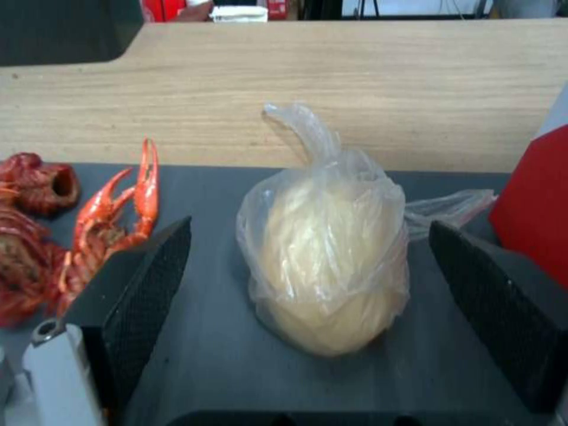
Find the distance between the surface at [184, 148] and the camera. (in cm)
About 27.8 centimeters from the camera.
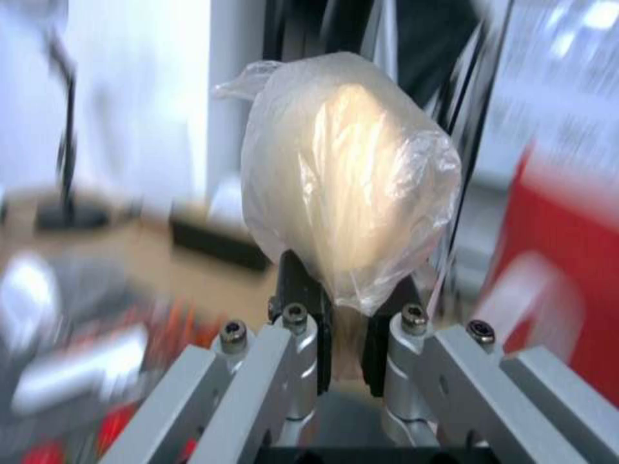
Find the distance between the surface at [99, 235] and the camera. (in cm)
About 71.6 centimeters from the camera.
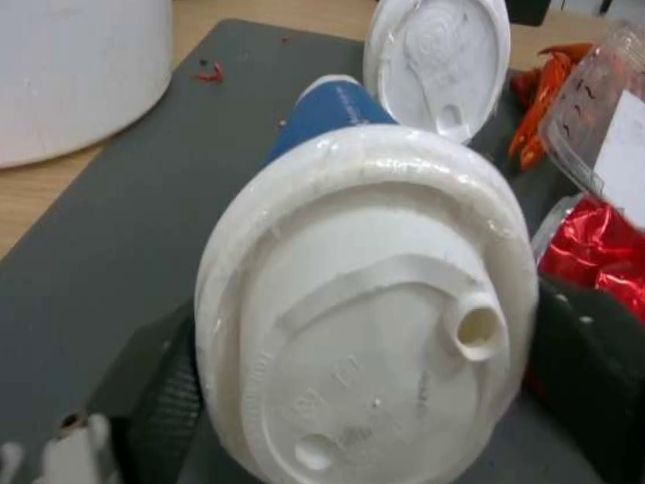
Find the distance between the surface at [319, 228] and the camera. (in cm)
About 8.9 centimeters from the camera.
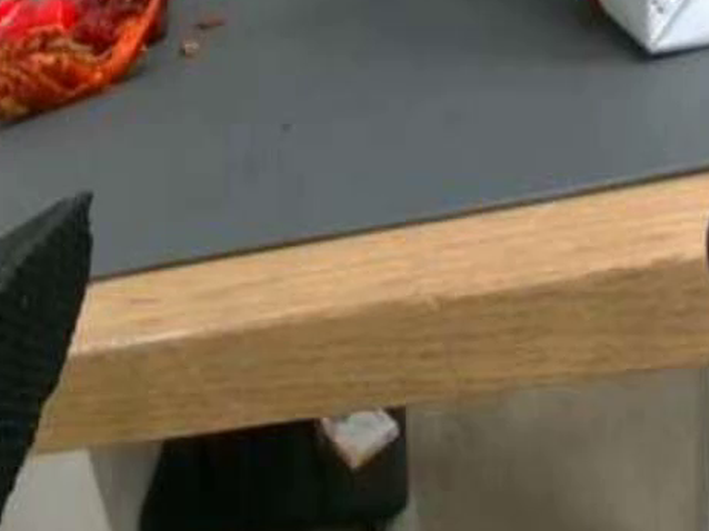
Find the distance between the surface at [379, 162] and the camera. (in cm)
About 21.7 centimeters from the camera.
